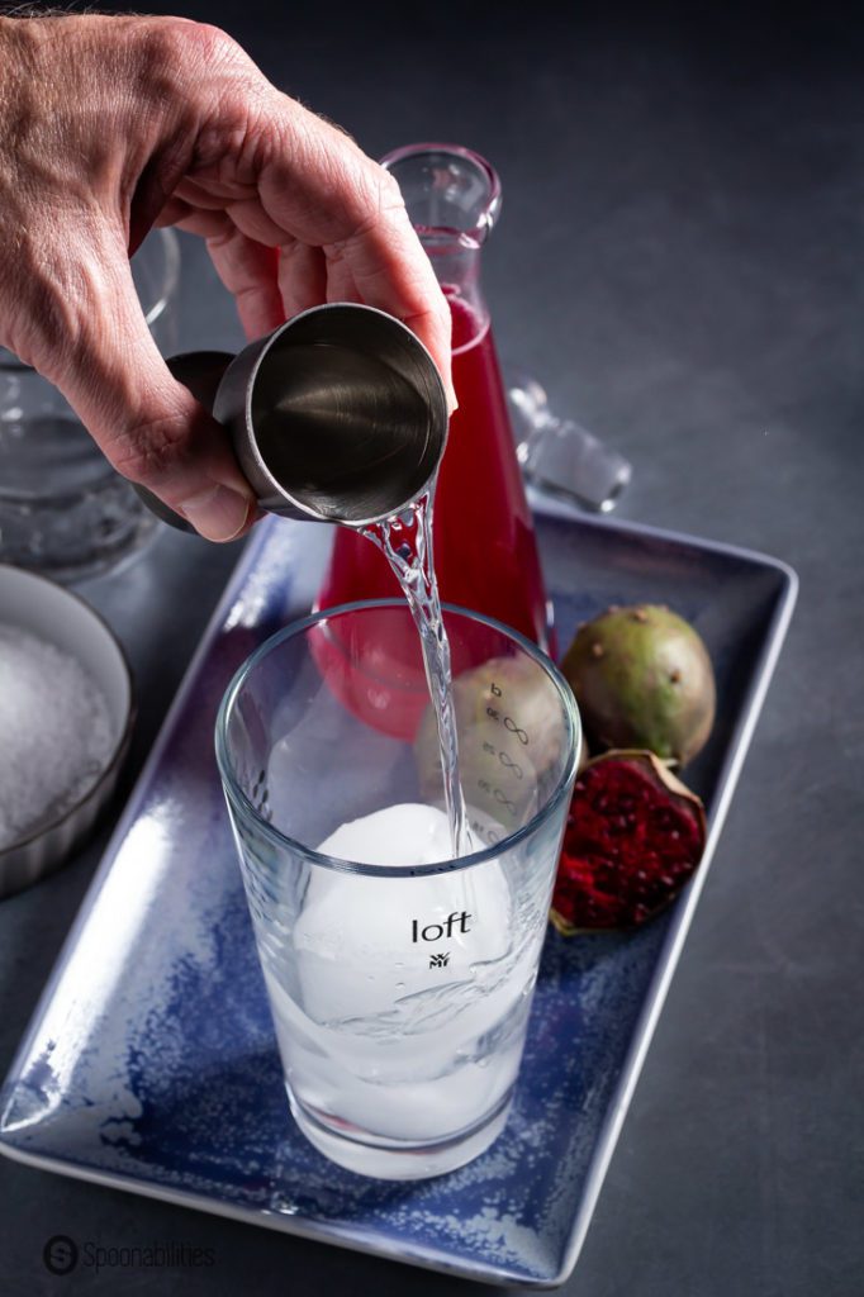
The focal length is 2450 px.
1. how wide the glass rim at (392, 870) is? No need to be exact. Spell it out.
Eight centimetres.
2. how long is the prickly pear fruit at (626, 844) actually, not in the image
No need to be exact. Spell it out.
Five centimetres.
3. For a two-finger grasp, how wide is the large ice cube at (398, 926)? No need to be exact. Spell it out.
Five centimetres.
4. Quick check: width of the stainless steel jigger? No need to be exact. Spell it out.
Five centimetres.
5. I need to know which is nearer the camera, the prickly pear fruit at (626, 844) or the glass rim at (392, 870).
The glass rim.
